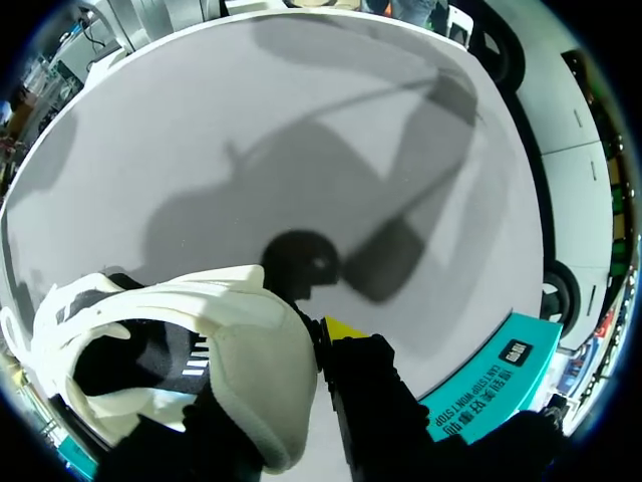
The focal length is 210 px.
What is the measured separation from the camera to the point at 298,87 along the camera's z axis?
0.605 ft

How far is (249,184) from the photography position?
17.5cm

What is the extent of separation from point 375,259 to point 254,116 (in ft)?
0.600

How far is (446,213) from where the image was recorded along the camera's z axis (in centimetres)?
22.1

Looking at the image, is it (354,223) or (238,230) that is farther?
(354,223)

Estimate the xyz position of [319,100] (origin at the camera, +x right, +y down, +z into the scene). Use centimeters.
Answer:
(0.6, -14.7, 18.9)

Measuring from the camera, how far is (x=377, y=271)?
0.200m

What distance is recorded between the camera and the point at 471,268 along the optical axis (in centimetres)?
23.3

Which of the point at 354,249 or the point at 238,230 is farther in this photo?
the point at 354,249

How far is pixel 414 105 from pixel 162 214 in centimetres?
31.8

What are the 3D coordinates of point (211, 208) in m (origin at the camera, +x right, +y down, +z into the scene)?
(-0.089, -0.028, 0.168)

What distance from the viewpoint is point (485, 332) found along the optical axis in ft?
0.814

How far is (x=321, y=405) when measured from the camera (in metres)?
0.187

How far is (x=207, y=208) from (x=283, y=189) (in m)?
0.070

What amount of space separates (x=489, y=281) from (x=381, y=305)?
0.211 m

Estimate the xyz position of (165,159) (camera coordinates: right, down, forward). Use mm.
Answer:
(-143, -78, 157)

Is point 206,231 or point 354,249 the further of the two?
point 354,249

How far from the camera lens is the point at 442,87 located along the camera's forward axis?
234mm

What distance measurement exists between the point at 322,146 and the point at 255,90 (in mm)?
96

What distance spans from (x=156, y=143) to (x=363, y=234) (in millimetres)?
229

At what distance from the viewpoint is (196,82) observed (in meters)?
0.160
